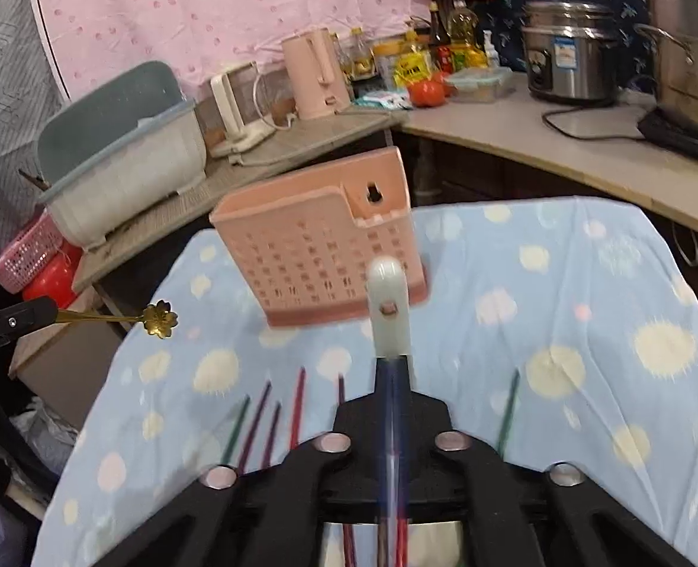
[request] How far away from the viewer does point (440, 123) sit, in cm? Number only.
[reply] 74.0
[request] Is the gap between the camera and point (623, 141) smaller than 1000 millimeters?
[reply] yes
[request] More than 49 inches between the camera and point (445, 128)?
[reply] no
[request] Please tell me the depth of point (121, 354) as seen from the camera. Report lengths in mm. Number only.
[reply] 457
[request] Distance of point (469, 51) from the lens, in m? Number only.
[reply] 0.904
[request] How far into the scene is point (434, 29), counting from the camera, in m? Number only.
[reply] 0.945
